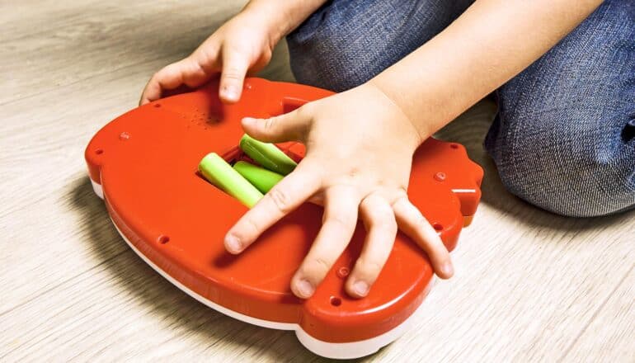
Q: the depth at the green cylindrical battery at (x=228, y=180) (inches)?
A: about 21.2 in
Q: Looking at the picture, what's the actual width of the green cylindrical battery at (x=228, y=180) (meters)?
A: about 0.014 m
